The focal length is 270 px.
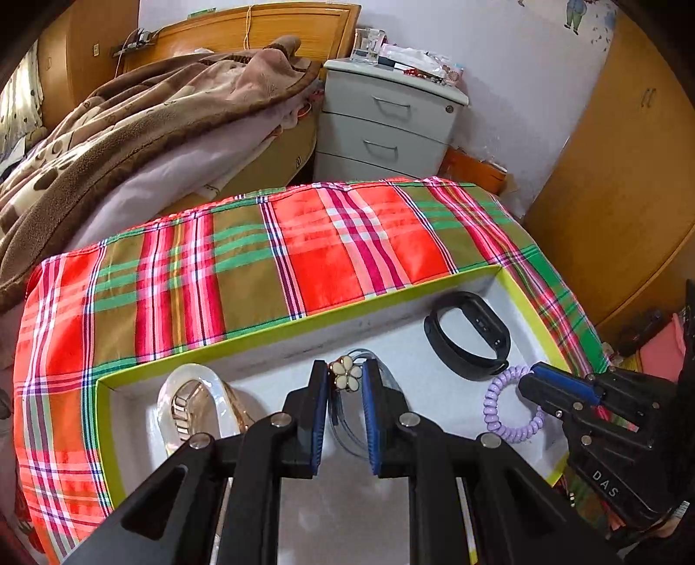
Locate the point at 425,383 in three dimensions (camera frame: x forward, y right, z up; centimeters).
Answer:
(15.3, 5.0, -5.2)

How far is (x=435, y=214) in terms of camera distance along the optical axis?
0.812 ft

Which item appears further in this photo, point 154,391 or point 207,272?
point 207,272

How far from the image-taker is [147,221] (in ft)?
1.04

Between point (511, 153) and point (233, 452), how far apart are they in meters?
1.37

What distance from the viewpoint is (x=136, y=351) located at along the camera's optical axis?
13.4cm

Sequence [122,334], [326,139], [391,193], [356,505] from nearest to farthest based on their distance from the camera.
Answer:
[356,505], [122,334], [391,193], [326,139]

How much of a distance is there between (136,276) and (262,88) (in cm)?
58.0

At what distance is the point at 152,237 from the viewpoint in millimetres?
182

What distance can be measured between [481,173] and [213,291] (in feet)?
3.53

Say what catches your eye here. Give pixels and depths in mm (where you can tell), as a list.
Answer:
- cream flower charm (346, 374): 129 mm
- wooden wardrobe (626, 186)
- brown blanket (130, 121)
- purple spiral hair tie (513, 412)
- grey nightstand (386, 126): 647 mm
- black wristband (467, 334): 178 mm

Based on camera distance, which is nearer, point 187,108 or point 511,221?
point 511,221

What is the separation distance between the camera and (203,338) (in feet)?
0.49

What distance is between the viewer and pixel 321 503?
0.348 ft

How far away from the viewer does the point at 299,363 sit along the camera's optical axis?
0.15 metres

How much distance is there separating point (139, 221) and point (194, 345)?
297 millimetres

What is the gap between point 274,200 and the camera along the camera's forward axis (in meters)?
0.22

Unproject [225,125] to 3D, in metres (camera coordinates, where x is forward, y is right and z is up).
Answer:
(0.373, -0.213, 0.313)
